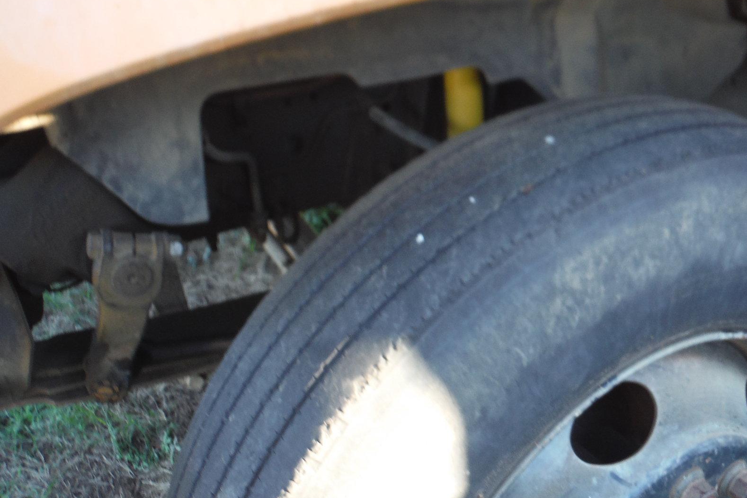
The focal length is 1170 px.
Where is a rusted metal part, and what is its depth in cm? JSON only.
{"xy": [121, 305], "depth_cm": 105.8}
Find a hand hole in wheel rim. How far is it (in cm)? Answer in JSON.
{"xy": [615, 425], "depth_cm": 110.7}
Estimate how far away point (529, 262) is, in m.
0.879
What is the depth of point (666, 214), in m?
0.914
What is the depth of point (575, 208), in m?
0.897
